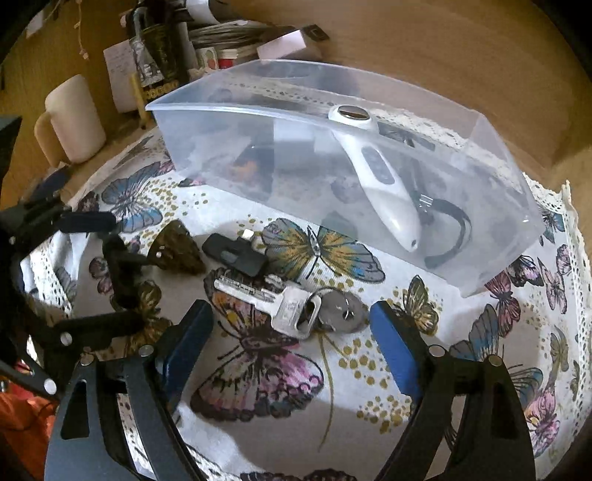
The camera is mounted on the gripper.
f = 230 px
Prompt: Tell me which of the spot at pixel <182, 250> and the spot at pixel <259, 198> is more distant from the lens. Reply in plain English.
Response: Of the two, the spot at pixel <182, 250> and the spot at pixel <259, 198>, the farther is the spot at pixel <259, 198>.

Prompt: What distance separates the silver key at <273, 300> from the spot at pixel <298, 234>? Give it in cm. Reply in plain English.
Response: In the real scene, the silver key at <273, 300> and the spot at pixel <298, 234> are separated by 4.7 cm, point to point.

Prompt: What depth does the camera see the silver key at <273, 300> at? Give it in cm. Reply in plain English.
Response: The silver key at <273, 300> lies at roughly 11.6 cm from the camera.

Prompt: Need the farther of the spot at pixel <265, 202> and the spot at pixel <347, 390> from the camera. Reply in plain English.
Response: Between the spot at pixel <265, 202> and the spot at pixel <347, 390>, the more distant from the lens is the spot at pixel <265, 202>.

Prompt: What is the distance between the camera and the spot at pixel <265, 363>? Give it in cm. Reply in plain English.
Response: From where the picture was taken, the spot at pixel <265, 363> is about 10.0 cm away.

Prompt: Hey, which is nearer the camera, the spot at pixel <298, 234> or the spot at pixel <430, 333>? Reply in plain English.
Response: When the spot at pixel <298, 234> and the spot at pixel <430, 333> are compared by distance to the camera, the closer is the spot at pixel <430, 333>.

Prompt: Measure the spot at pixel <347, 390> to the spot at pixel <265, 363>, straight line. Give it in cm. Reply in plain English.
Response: The distance separating the spot at pixel <347, 390> and the spot at pixel <265, 363> is roughly 4.2 cm.

